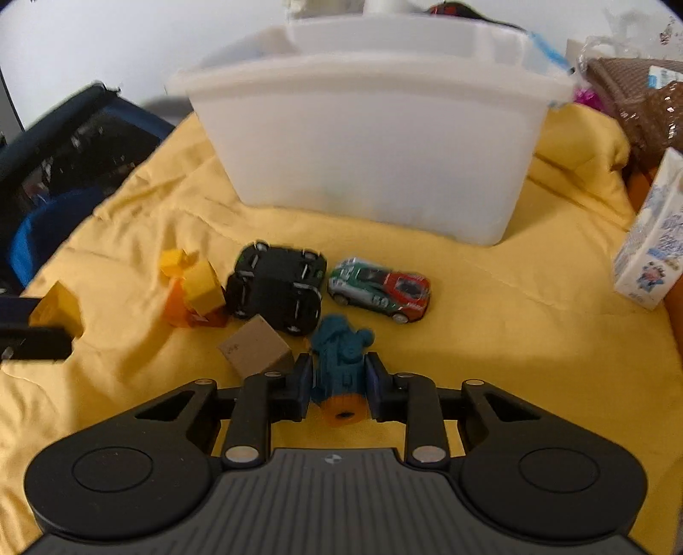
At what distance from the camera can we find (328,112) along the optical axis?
0.540 ft

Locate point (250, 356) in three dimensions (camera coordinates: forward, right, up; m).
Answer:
(0.148, -0.044, -0.032)

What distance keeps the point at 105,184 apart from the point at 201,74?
0.802 metres

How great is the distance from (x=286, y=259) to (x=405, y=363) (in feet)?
0.324

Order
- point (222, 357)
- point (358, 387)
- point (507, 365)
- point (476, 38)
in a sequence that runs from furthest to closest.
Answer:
point (476, 38), point (222, 357), point (507, 365), point (358, 387)

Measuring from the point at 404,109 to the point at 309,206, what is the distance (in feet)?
0.396

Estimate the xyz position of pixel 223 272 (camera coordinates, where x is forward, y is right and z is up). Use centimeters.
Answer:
(22.0, -8.6, 1.3)

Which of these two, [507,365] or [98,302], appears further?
[98,302]

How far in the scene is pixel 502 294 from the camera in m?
0.184

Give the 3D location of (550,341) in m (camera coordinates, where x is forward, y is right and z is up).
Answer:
(0.159, 0.124, -0.030)

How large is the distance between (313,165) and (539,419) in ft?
0.653

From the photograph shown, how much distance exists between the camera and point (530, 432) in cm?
5.7

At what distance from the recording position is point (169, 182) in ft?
1.006

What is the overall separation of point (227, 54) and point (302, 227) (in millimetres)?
176

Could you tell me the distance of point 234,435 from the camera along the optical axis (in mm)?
63

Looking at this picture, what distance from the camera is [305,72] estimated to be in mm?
136

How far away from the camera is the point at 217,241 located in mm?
241

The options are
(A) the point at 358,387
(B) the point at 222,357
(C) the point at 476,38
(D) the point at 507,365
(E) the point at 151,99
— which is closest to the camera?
(A) the point at 358,387

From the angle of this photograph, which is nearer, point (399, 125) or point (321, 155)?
point (399, 125)

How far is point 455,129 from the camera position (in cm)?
14.7

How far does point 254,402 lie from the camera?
0.080 meters

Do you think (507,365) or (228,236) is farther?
(228,236)

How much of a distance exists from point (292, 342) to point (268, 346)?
28 mm
